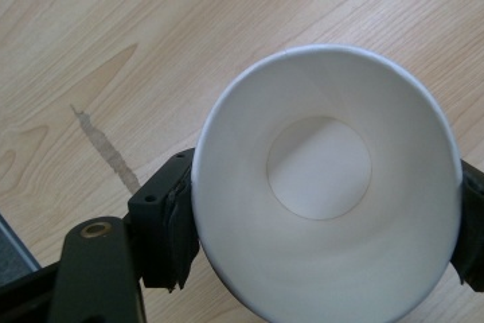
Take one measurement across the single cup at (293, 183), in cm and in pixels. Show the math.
Actual span ≈ 7.4 cm
Endpoints: (192, 183), (460, 183)
Apparent span = 460 - 192 = 268 px
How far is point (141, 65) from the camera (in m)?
0.17
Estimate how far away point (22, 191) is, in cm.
17.0
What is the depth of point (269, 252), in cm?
9.6
